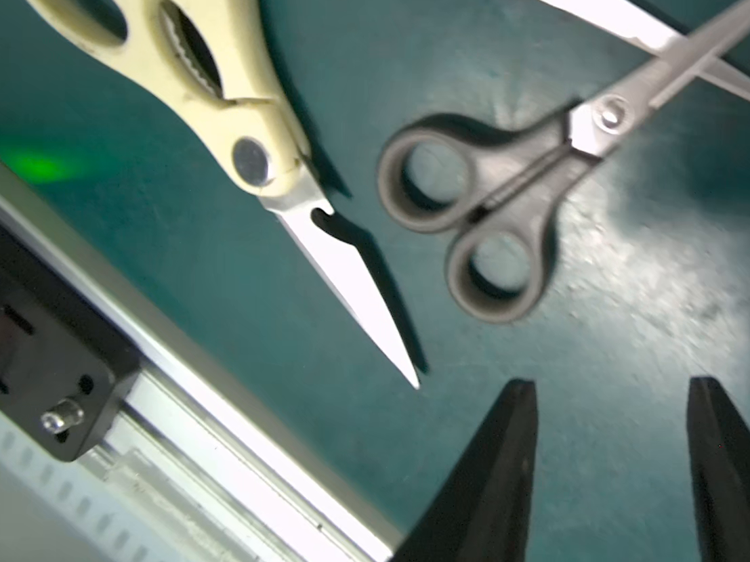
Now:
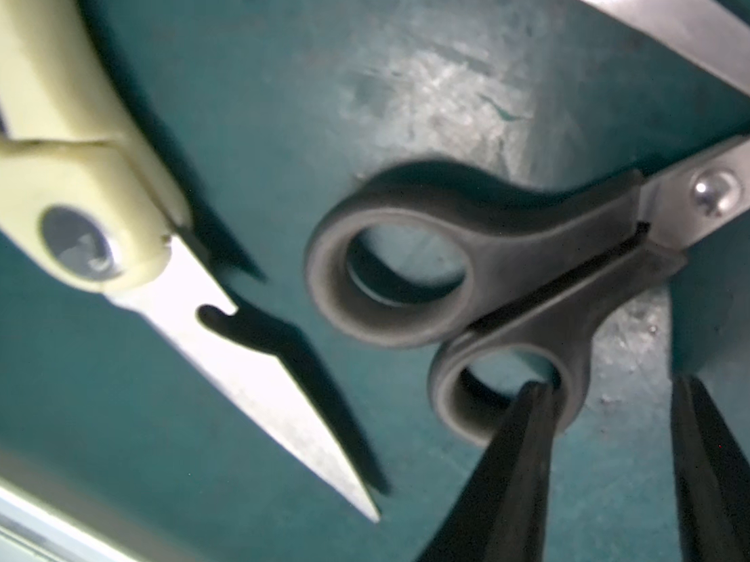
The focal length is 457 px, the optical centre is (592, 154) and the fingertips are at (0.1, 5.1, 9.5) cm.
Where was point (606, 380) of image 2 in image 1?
[570, 270]
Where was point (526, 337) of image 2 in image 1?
[506, 226]
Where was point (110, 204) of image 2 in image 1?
[270, 137]
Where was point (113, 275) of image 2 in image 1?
[267, 182]
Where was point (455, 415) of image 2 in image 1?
[462, 291]
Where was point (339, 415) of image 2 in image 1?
[395, 301]
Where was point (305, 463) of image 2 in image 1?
[372, 337]
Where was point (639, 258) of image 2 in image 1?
[573, 163]
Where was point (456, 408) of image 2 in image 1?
[463, 286]
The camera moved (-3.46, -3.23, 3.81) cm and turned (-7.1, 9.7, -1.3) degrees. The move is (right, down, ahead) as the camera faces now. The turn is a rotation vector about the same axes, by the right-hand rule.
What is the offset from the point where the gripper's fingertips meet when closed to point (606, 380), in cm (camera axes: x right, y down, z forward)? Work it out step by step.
In image 1: (570, 270)
Lens distortion: small
Corrected for the turn = (570, 270) rotated by (7.1, -9.7, 1.3) degrees = (490, 212)
Shift in y = 212 - 380 = -168 px
Pixels from centre = 212 - 154 = 58 px
Depth = (focal length * move down - pixels from centre * move ahead) / shift = (457 * (-3.23) - 58 * 3.81) / (-168) = (-1476.11 - 220.98) / (-168) = -1697.09 / (-168) = 10.1 cm
Right of the camera ~ 0.3 cm
Down from the camera ~ 4.7 cm
Offset = (right, down, depth) - fingertips = (0.3, 4.7, 10.1) - (0.1, 5.1, 9.5) = (0.2, -0.4, 0.6) cm
Between the fingers? maybe
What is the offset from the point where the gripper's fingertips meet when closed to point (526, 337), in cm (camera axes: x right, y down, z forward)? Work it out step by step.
In image 1: (506, 226)
Lens distortion: small
Corrected for the turn = (506, 226) rotated by (7.1, -9.7, 1.3) degrees = (423, 168)
Shift in y = 168 - 337 = -169 px
Pixels from centre = 168 - 154 = 14 px
Depth = (focal length * move down - pixels from centre * move ahead) / shift = (457 * (-3.23) - 14 * 3.81) / (-169) = (-1476.11 - 53.34) / (-169) = -1529.45 / (-169) = 9.1 cm
Right of the camera ~ -1.3 cm
Down from the camera ~ 3.4 cm
Offset = (right, down, depth) - fingertips = (-1.3, 3.4, 9.1) - (0.1, 5.1, 9.5) = (-1.4, -1.7, -0.4) cm
Between the fingers? maybe
